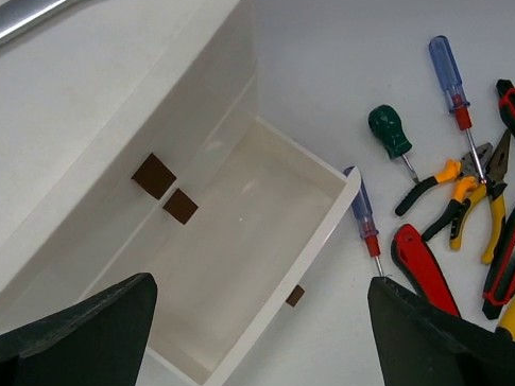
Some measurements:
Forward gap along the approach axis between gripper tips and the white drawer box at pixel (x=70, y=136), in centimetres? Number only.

10.1

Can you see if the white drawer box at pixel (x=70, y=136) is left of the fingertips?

yes

